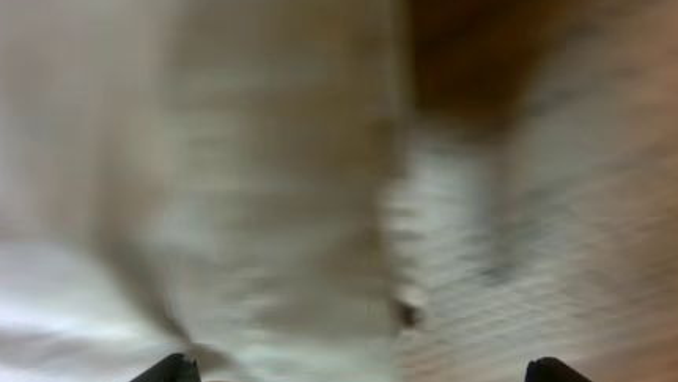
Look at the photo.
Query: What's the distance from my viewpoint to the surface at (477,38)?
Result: Around 8.3 centimetres.
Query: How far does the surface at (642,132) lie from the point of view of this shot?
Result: Around 8.9 centimetres.
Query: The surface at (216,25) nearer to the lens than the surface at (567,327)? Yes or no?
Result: Yes.
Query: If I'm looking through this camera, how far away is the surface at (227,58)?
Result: Around 8.0 centimetres.
